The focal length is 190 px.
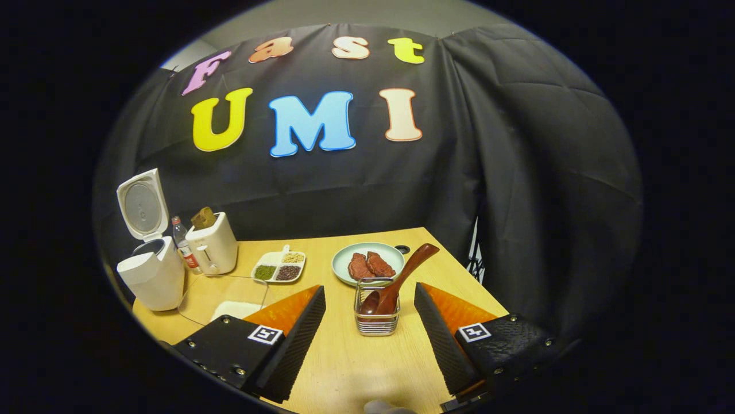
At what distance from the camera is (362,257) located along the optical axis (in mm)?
512

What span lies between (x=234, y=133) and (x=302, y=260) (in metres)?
0.640

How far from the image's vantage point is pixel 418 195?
0.782m

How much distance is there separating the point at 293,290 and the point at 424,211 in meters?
0.640

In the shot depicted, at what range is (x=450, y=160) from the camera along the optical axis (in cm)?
75.0

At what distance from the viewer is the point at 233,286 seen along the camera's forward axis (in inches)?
12.21

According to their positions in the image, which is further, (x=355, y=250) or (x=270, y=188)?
(x=270, y=188)

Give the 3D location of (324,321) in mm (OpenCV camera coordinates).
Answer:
(-89, 249, 299)

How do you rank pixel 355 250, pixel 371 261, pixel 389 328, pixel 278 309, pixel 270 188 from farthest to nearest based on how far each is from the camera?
pixel 270 188 → pixel 355 250 → pixel 371 261 → pixel 389 328 → pixel 278 309

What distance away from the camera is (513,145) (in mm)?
538

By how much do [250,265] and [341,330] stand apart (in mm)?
377

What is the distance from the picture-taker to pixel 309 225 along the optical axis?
0.747 meters

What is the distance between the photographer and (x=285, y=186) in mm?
681

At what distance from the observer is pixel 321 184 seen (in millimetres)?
714

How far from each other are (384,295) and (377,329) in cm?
7.8

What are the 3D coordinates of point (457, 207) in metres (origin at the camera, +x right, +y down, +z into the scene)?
(0.401, -0.020, 0.774)

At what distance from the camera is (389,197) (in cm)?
77.4

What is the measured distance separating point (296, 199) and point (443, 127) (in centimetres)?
73.8

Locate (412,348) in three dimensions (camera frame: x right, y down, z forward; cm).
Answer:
(7.4, 26.8, 22.9)

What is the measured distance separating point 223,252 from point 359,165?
0.607m

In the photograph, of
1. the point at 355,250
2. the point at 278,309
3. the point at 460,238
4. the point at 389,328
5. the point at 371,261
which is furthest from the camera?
the point at 460,238

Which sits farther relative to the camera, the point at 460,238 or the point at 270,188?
the point at 460,238

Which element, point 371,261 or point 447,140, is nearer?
point 371,261
